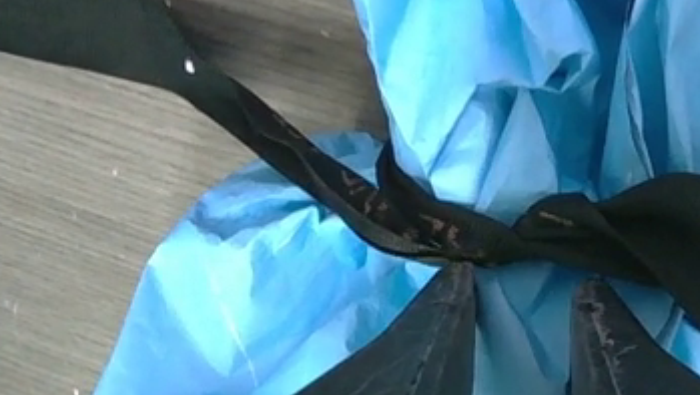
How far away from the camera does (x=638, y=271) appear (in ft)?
0.455

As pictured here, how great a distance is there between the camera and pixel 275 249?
191mm

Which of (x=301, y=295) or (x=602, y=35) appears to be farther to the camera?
(x=301, y=295)

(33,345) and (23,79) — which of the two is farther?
(33,345)

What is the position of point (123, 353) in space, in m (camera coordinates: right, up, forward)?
(-0.048, -0.035, 0.207)

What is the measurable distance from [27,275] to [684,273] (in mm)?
217

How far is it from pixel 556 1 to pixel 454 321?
0.168ft

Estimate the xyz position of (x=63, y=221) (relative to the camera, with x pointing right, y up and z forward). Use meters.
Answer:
(-0.082, -0.007, 0.280)

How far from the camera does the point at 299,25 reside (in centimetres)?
23.2

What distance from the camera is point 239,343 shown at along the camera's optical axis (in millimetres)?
193

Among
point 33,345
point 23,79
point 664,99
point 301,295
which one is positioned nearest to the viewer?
point 664,99

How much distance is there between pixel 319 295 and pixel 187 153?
3.32 inches

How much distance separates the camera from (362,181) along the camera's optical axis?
0.167 m

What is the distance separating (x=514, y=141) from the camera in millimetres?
137

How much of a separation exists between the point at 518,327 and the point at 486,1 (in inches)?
2.15

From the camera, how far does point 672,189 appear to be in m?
0.131

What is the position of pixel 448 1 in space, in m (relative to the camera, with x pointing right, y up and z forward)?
(0.016, 0.031, 0.135)

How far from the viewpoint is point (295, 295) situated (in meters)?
0.190

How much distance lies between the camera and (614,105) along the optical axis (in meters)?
0.136

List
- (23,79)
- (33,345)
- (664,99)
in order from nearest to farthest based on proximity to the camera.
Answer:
(664,99) → (23,79) → (33,345)

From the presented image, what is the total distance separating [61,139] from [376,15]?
0.505ft

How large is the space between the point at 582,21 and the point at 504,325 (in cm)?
5.2
